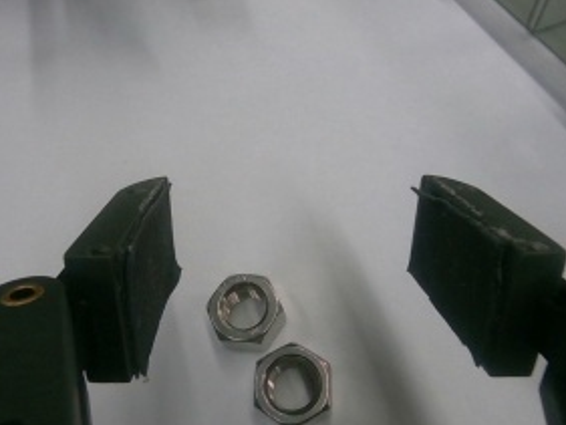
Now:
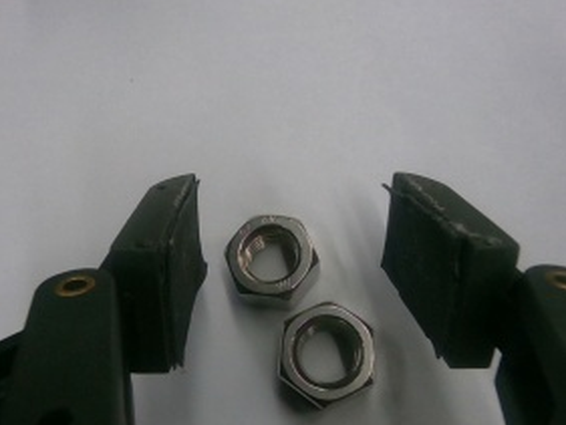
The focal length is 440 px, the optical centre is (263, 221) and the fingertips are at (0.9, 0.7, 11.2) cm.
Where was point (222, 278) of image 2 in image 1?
[206, 329]
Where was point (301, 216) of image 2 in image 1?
[272, 273]
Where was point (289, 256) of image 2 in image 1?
[260, 308]
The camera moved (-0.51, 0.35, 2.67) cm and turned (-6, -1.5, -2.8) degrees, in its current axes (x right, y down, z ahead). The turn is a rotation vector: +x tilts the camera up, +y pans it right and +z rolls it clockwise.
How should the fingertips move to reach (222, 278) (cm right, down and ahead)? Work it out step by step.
In image 1: (206, 329)
Lens distortion: small
Corrected for the turn = (206, 329) rotated by (6, 1.5, 2.8) degrees = (215, 278)
Parallax in x = 215 - 222 = -7 px, too small to triangulate
Depth by eye ~ 11.8 cm
Right of the camera = (x - centre x) * depth / focal length = (222 - 263) * 11.8 / 440 = -1.1 cm
Down from the camera = (y - centre y) * depth / focal length = (278 - 221) * 11.8 / 440 = 1.5 cm
Offset = (right, down, depth) - fingertips = (-1.1, 1.5, 11.8) - (0.9, 0.7, 11.2) = (-2.0, 0.8, 0.6) cm
If I closed now, would that point be between the fingertips? maybe
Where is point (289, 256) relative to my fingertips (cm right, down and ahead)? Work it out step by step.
In image 1: (260, 308)
Lens distortion: small
Corrected for the turn = (260, 308) rotated by (6, 1.5, 2.8) degrees = (268, 261)
Parallax in x = 268 - 289 = -21 px
Pixels from centre = 268 - 263 = 5 px
Depth = (focal length * move right - pixels from centre * move ahead) / parallax = (440 * (-0.51) - 5 * 2.67) / (-21) = (-224.4 - 13.35) / (-21) = -237.75 / (-21) = 11.3 cm
Right of the camera = (x - centre x) * depth / focal length = (289 - 263) * 11.3 / 440 = 0.7 cm
Down from the camera = (y - centre y) * depth / focal length = (256 - 221) * 11.3 / 440 = 0.9 cm
Offset = (right, down, depth) - fingertips = (0.7, 0.9, 11.3) - (0.9, 0.7, 11.2) = (-0.2, 0.2, 0.1) cm
If I closed now, would that point be between the fingertips? yes
